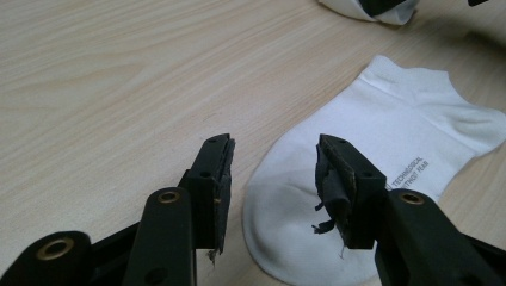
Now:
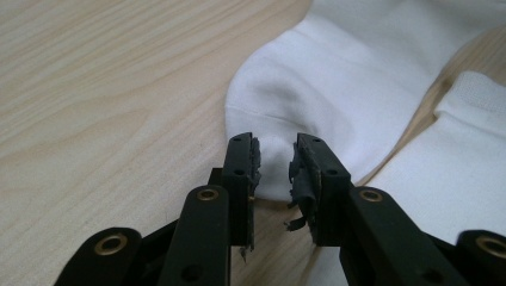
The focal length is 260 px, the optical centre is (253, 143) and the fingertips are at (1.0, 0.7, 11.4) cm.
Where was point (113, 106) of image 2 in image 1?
[115, 60]
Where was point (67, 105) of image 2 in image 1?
[77, 57]
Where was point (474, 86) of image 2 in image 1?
[381, 64]
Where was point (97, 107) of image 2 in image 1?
[101, 60]
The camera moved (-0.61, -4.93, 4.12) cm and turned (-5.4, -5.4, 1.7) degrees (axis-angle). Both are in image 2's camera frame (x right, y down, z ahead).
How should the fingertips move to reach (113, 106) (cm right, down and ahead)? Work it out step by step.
Match in image 1: (115, 60)
Lens distortion: small
Corrected for the turn = (115, 60) rotated by (5.4, 5.4, -1.7) degrees = (138, 40)
Disparity in y = 40 - 106 = -66 px
Pixels from centre = 40 - 143 = -103 px
Depth = (focal length * move down - pixels from centre * move ahead) / disparity = (260 * (-4.93) - (-103) * 4.12) / (-66) = (-1281.8 - (-424.36)) / (-66) = -857.44 / (-66) = 13.0 cm
Right of the camera = (x - centre x) * depth / focal length = (113 - 253) * 13.0 / 260 = -7.0 cm
Down from the camera = (y - centre y) * depth / focal length = (106 - 143) * 13.0 / 260 = -1.9 cm
From the fingertips = (right, down, depth) - fingertips = (-7.0, -1.9, 13.0) - (1.0, 0.7, 11.4) = (-8.0, -2.6, 1.6) cm
Would closing now pinch that exact spot? no
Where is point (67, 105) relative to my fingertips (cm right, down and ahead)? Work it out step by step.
Match in image 1: (77, 57)
Lens distortion: small
Corrected for the turn = (77, 57) rotated by (5.4, 5.4, -1.7) degrees = (103, 40)
Disparity in y = 40 - 105 = -65 px
Pixels from centre = 40 - 143 = -103 px
Depth = (focal length * move down - pixels from centre * move ahead) / disparity = (260 * (-4.93) - (-103) * 4.12) / (-65) = (-1281.8 - (-424.36)) / (-65) = -857.44 / (-65) = 13.2 cm
Right of the camera = (x - centre x) * depth / focal length = (67 - 253) * 13.2 / 260 = -9.4 cm
Down from the camera = (y - centre y) * depth / focal length = (105 - 143) * 13.2 / 260 = -1.9 cm
From the fingertips = (right, down, depth) - fingertips = (-9.4, -1.9, 13.2) - (1.0, 0.7, 11.4) = (-10.4, -2.6, 1.8) cm
Would closing now pinch that exact spot? no
